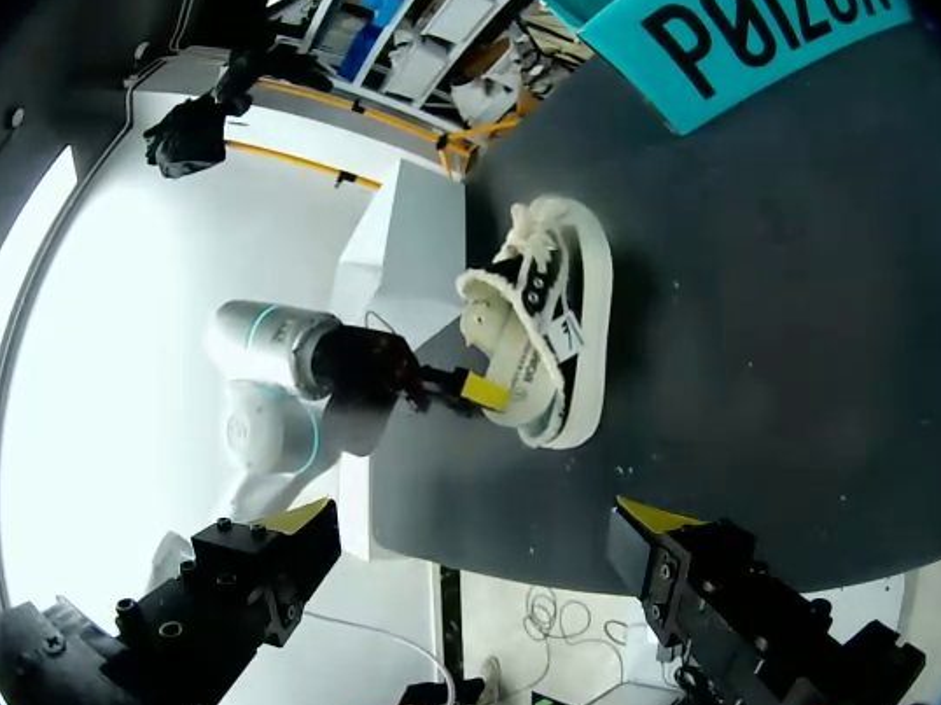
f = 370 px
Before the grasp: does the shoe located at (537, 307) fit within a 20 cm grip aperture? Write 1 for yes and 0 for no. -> 1
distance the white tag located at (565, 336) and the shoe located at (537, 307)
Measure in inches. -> Somewhere around 1.4 in.
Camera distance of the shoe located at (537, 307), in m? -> Roughly 0.297 m.
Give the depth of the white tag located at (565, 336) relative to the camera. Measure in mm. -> The depth is 303 mm.
